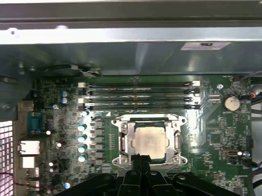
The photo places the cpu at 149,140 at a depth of 21.8 cm.
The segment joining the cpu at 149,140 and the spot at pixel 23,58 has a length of 17.0 cm.
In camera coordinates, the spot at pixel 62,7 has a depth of 7.6 cm.
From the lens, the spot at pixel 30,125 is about 21.8 cm away.
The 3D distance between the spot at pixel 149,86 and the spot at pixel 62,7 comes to 16.4 cm.
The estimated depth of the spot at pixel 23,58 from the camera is 14.5 cm.
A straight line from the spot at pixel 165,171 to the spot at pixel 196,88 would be 12.2 cm long.
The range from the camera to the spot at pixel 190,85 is 21.8 cm.
